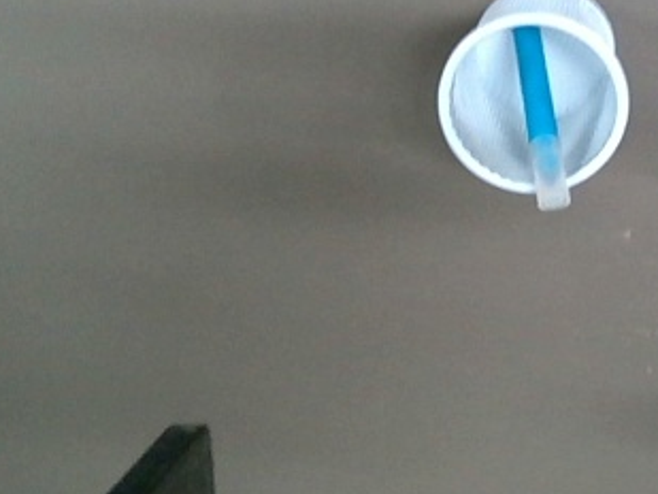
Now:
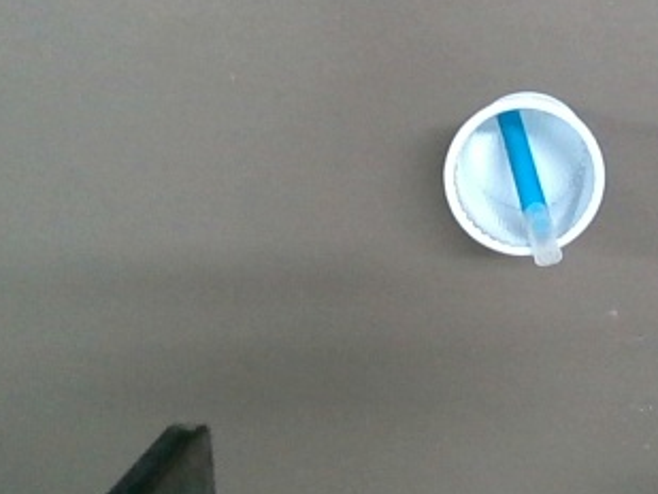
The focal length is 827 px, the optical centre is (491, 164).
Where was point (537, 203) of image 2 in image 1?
[547, 134]
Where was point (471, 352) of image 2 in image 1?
[467, 264]
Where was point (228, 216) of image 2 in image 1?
[201, 102]
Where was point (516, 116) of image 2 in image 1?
[531, 19]
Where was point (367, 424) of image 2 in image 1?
[353, 327]
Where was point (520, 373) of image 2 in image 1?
[519, 289]
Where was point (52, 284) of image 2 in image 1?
[12, 163]
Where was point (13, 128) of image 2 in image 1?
out of view
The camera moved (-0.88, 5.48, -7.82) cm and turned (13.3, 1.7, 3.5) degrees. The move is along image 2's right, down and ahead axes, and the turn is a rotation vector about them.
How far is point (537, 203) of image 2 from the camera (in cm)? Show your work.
Match in image 1: (547, 134)
Lens distortion: small
With the camera's turn undone = (547, 134) rotated by (-13.3, -1.7, -3.5) degrees = (527, 325)
Shift in y = 325 - 203 = 122 px
Pixels from centre = 325 - 164 = 161 px
Depth = (focal length · move down - pixels from centre · move ahead) / shift = (827 · 5.48 - 161 · (-7.82)) / 122 = (4531.96 - (-1259.02)) / 122 = 5790.98 / 122 = 47.5 cm
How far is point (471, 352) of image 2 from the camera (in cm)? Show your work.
Match in image 1: (467, 264)
Lens distortion: small
With the camera's turn undone = (467, 264) rotated by (-13.3, -1.7, -3.5) degrees = (453, 471)
Shift in y = 471 - 352 = 119 px
Pixels from centre = 471 - 164 = 307 px
Depth = (focal length · move down - pixels from centre · move ahead) / shift = (827 · 5.48 - 307 · (-7.82)) / 119 = (4531.96 - (-2400.74)) / 119 = 6932.7 / 119 = 58.3 cm
